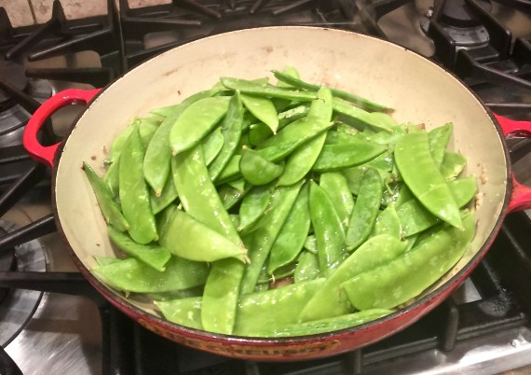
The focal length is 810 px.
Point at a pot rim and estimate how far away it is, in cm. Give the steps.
Position in the image: (294, 340)
Edges: (63, 243), (503, 216)
Size in the image = sqrt((503 - 63)^2 + (243 - 216)^2) = 441 px
Real size: about 26.3 cm
Distance from the camera = focal length * real size / size in the image = 810 * 26.3 / 441 = 48.3 cm
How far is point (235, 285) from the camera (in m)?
0.522
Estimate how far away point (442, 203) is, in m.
0.546
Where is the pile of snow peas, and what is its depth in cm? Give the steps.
Position in the image: (279, 209)
Edges: (101, 209), (472, 209)
Size in the image = 472 - 101 = 371 px
Real size: about 25.7 cm
Distance from the camera = focal length * real size / size in the image = 810 * 25.7 / 371 = 56.1 cm
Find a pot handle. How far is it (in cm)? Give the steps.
Position in the image: (45, 115)
Edges: (28, 153), (75, 89)
Size in the image = sqrt((75 - 28)^2 + (153 - 89)^2) = 79 px
Real size: about 5.8 cm
Distance from the camera = focal length * real size / size in the image = 810 * 5.8 / 79 = 59.5 cm
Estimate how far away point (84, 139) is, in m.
0.597
